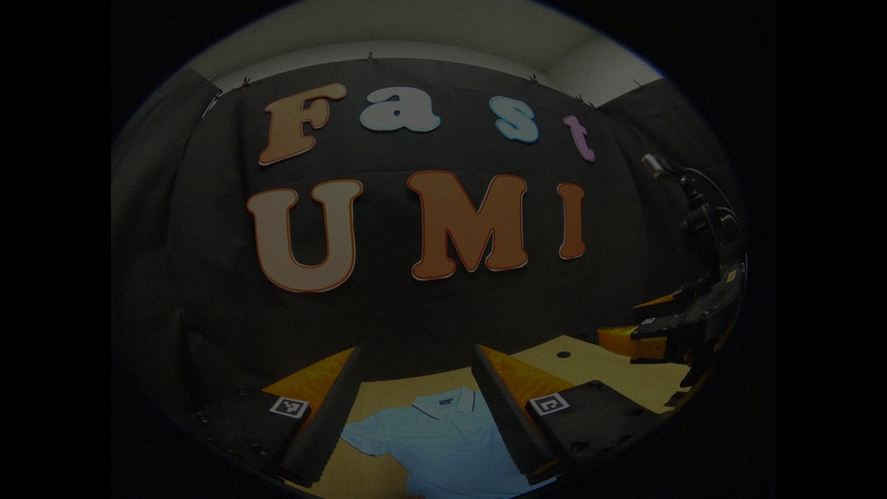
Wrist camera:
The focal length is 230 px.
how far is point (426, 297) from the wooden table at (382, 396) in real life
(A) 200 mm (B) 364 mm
(B)
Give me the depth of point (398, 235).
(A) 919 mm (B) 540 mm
(B)
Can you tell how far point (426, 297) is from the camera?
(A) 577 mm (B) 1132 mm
(A)
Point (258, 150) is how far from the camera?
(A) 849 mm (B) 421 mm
(B)
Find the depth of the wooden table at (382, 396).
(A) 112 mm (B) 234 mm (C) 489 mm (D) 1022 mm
(C)
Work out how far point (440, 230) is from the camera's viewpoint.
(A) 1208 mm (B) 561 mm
(B)
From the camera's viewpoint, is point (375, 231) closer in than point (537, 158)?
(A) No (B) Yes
(B)
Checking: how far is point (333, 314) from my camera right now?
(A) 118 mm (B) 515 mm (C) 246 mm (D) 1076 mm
(B)
